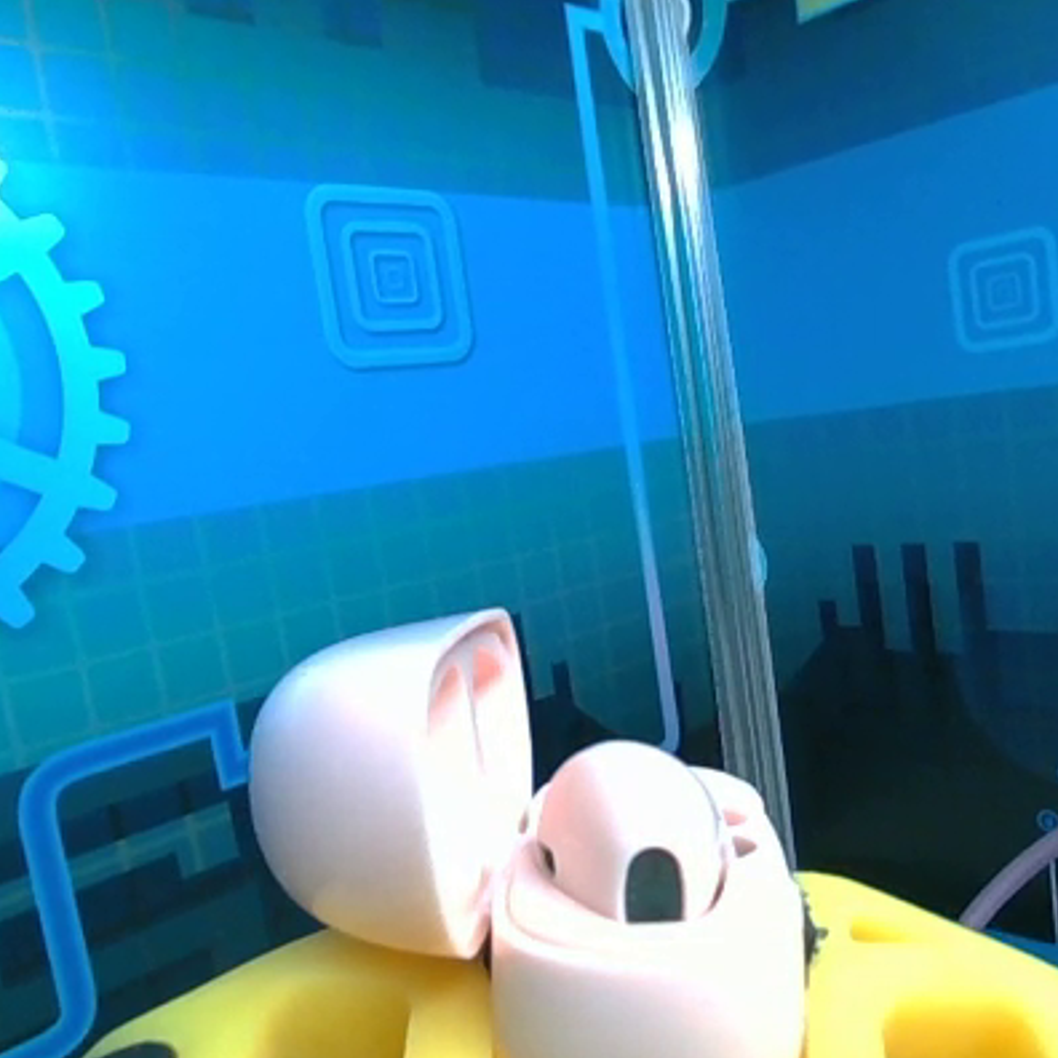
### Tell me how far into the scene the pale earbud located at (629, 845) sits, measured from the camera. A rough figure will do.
Approximately 7cm.

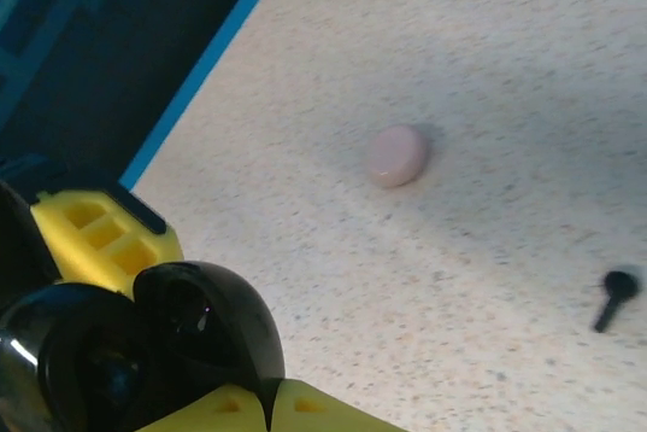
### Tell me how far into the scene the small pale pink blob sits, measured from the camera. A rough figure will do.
Approximately 35cm.

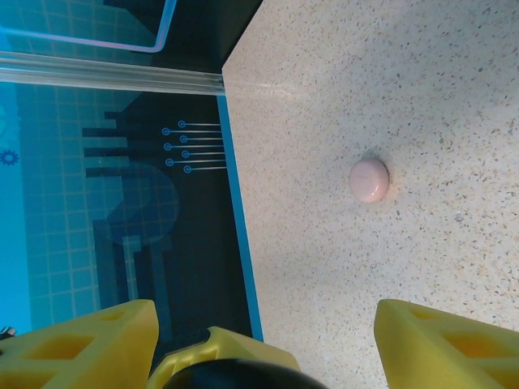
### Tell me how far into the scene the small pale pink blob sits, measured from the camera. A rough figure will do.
Approximately 34cm.

